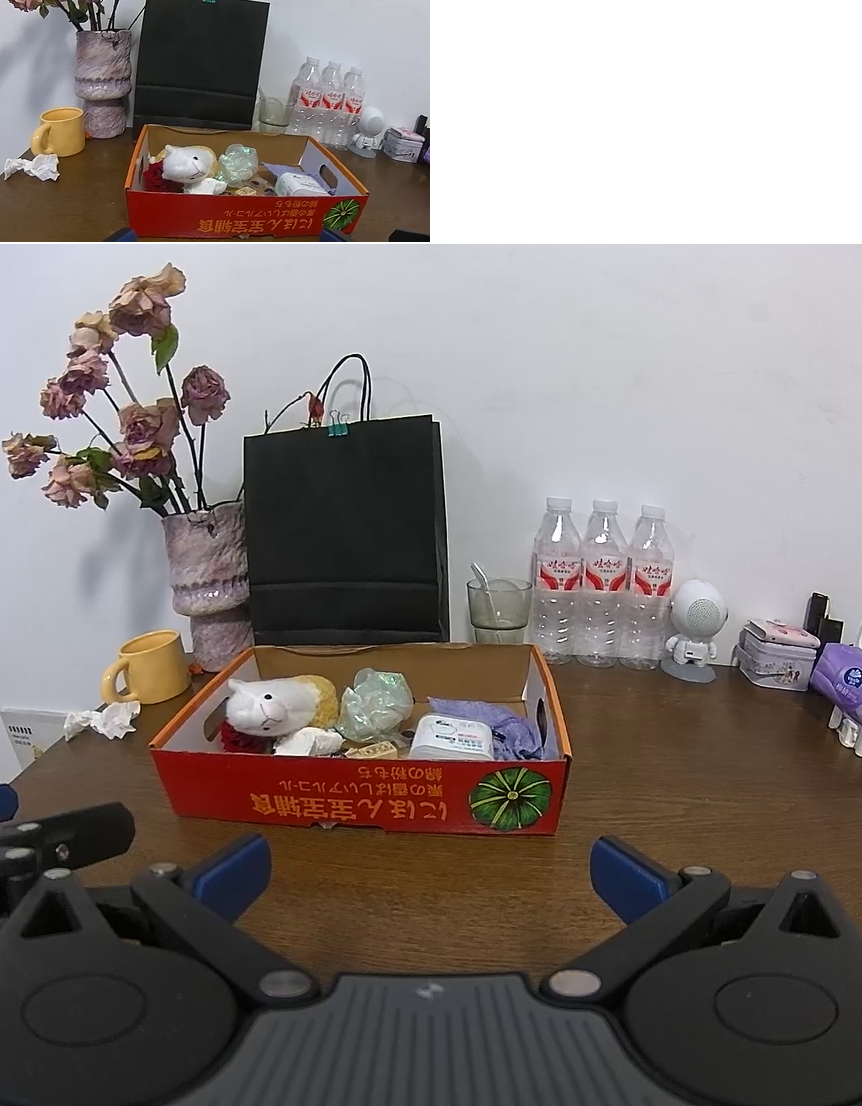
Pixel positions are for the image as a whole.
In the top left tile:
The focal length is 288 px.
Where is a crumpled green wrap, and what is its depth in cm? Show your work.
Position in the image: (239, 161)
Opposite edges: (235, 188), (240, 143)
Size in pixels = √((240 − 235)² + (188 − 143)²) = 45 px
Actual size ≈ 7.3 cm
Distance from the camera = focal length × actual size ÷ size in pixels = 288 × 7.3 ÷ 45 = 46.7 cm
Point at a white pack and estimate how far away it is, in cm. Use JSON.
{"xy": [301, 184], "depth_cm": 39.7}
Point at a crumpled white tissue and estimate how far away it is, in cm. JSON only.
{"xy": [34, 166], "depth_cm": 42.3}
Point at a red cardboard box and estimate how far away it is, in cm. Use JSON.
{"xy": [245, 215], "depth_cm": 35.0}
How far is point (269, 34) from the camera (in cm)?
64.5
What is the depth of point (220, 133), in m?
0.538
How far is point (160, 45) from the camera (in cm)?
53.3
